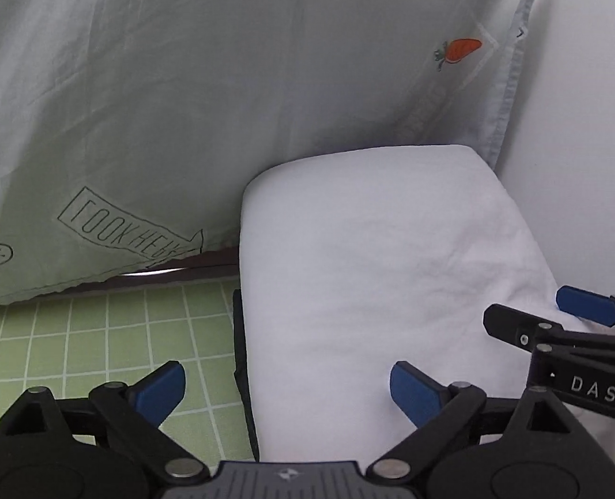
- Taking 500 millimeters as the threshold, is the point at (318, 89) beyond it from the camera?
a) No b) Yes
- a)
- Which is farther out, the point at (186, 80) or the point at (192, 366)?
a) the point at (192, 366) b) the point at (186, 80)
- a)
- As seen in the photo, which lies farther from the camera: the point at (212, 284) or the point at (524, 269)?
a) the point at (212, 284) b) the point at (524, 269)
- a)
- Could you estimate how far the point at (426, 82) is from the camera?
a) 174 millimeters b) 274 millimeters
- b)
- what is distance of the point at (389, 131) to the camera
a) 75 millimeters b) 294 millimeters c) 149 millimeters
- b)
